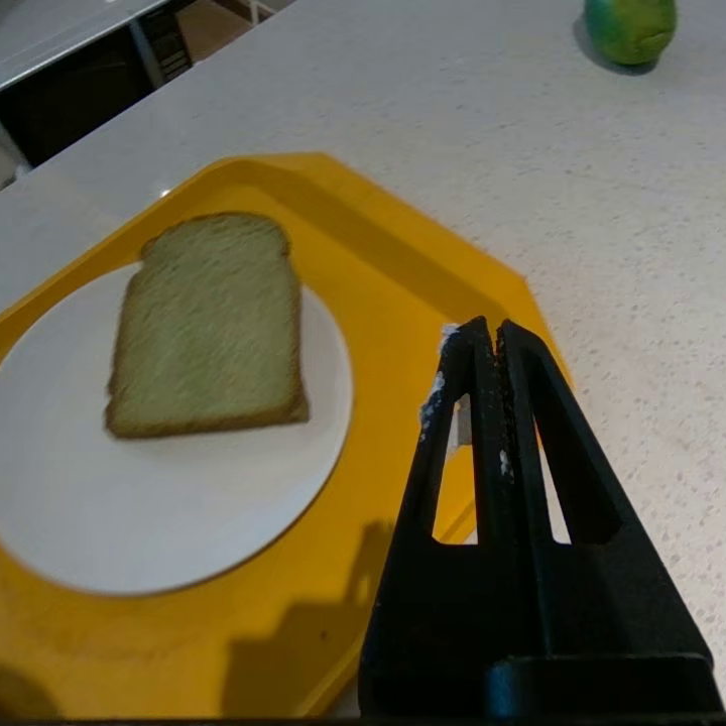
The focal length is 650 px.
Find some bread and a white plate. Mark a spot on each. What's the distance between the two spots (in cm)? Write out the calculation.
Bread: pixel (205, 376), depth ~ 36.1 cm
White plate: pixel (124, 517), depth ~ 33.9 cm
Gap across the image ~ 8.2 cm
Depth gap = 36.1 - 33.9 = 2.2 cm
Distance = sqrt(gap across the image**2 + depth gap**2) = sqrt(8.2**2 + 2.2**2) = 8.5 cm
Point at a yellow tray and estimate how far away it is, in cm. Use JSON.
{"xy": [236, 646], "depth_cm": 31.7}
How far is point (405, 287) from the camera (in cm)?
41.9
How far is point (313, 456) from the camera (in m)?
0.355
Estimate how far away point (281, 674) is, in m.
0.310
